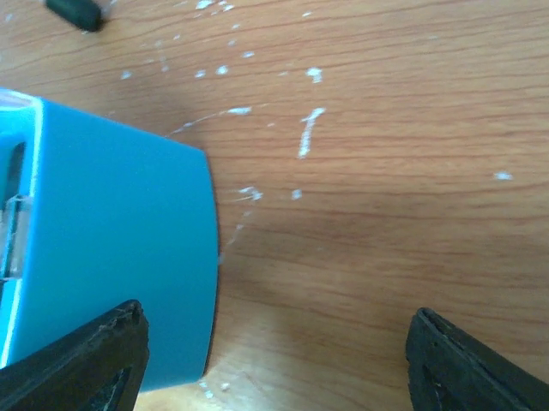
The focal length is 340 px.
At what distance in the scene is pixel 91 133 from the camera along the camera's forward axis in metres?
0.09

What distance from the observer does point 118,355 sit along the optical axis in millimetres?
72

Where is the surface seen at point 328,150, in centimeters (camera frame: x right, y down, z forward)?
(2.0, -1.9, 12.2)

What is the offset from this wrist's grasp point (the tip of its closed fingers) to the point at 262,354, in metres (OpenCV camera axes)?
(-0.006, 0.020, 0.021)

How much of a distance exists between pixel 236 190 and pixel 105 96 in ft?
0.35

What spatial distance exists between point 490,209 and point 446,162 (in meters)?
0.02

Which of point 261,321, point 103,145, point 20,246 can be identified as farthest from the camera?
point 261,321

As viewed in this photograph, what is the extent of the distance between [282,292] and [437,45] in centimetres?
10.0

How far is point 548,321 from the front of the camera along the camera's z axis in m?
0.09

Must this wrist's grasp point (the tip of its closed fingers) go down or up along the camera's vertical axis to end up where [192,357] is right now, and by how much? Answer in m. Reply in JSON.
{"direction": "down", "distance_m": 0.019}

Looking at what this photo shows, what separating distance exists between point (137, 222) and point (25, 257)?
0.097 ft

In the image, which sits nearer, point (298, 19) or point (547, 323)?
point (547, 323)

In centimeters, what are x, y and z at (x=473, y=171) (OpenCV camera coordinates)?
(6.0, -1.0, 10.1)

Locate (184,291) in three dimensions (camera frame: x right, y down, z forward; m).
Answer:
(-0.029, 0.028, 0.108)

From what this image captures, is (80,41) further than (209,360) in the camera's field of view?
Yes

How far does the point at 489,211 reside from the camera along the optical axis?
0.10 metres

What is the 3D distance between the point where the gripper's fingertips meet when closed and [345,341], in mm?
26

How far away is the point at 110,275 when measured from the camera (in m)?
0.09

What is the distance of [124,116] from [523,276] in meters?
0.18

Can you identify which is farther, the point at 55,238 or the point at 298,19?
the point at 298,19

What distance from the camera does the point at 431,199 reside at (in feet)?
0.34

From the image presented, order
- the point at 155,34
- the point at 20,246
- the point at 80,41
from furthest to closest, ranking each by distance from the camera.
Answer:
the point at 80,41
the point at 155,34
the point at 20,246

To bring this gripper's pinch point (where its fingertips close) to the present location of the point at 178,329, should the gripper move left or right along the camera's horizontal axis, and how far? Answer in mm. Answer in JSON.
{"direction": "left", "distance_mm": 32}

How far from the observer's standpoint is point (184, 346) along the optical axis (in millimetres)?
108

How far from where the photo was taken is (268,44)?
14.4 centimetres

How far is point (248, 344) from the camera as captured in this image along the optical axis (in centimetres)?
11.9

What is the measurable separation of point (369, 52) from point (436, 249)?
7.5 centimetres
